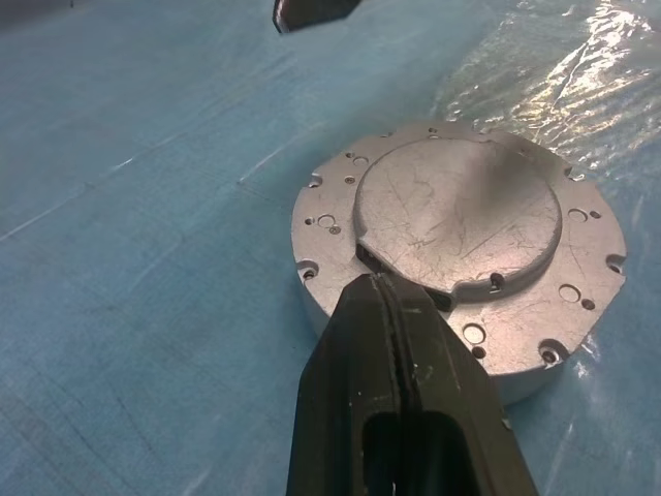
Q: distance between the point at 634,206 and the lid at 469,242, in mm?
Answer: ~120 mm.
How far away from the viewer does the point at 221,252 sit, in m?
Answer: ~0.162 m.
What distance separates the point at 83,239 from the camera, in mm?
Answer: ~171 mm.
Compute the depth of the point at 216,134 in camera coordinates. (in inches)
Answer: ~8.5 in.
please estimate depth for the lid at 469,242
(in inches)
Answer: ~4.4 in.
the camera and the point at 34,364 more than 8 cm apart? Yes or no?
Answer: Yes.
